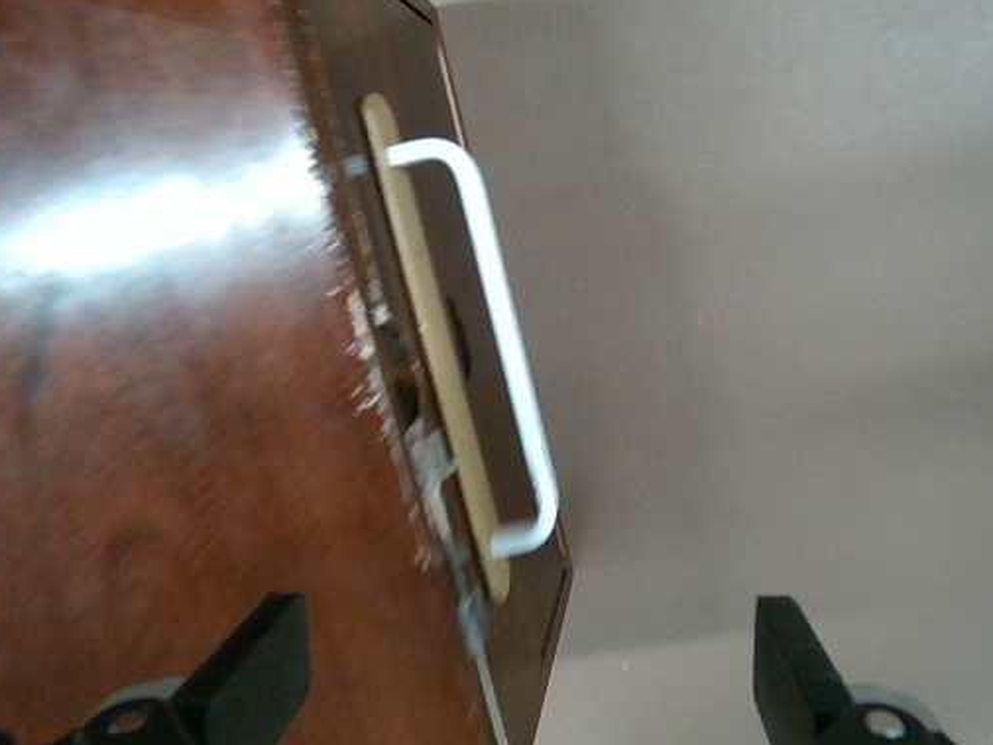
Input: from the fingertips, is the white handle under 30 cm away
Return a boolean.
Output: True
